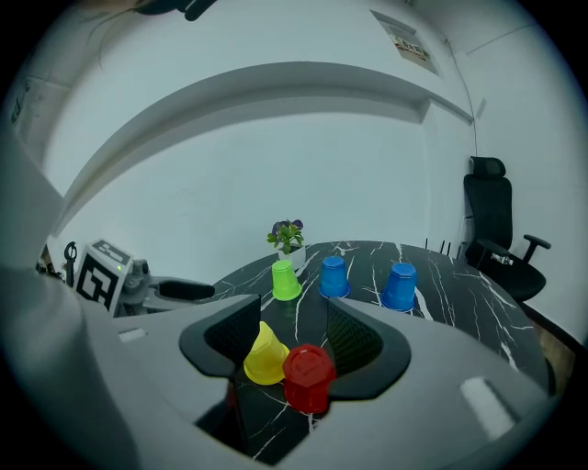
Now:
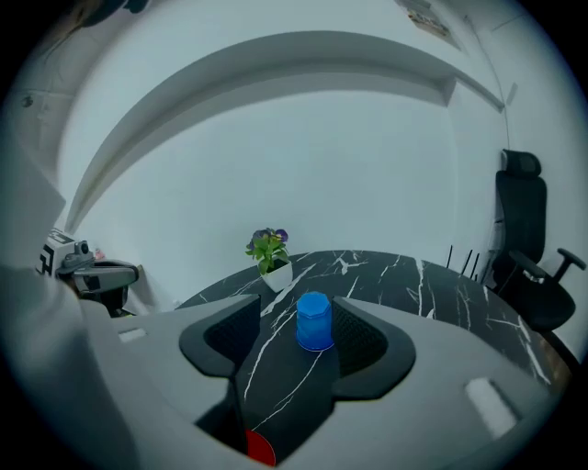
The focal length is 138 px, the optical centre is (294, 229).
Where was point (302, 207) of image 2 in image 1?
[305, 207]
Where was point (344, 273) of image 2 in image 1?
[342, 255]
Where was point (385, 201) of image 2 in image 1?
[369, 203]
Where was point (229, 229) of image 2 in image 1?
[240, 227]
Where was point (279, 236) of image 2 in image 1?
[295, 225]
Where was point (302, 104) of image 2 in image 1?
[306, 124]
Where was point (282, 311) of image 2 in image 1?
[303, 281]
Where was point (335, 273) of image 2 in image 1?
[336, 255]
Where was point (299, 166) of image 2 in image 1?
[302, 174]
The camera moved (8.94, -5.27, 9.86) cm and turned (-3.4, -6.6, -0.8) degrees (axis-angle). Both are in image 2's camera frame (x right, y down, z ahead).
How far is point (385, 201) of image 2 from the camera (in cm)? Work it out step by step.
Same point in image 1: (369, 203)
Lens distortion: too large to triangulate
Depth ~ 49.0 cm
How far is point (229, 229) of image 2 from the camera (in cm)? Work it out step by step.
Same point in image 1: (240, 227)
Lens distortion: small
Without the rotation = (240, 227) rotated by (3.4, 6.6, 0.8) degrees = (258, 218)
Parallax in x = 258 - 229 = 29 px
Pixels from centre = 258 - 294 = -36 px
Depth = (focal length * move right - pixels from centre * move ahead) / parallax = (138 * 8.94 - (-36) * 9.86) / 29 = (1233.72 - (-354.96)) / 29 = 1588.68 / 29 = 54.8 cm
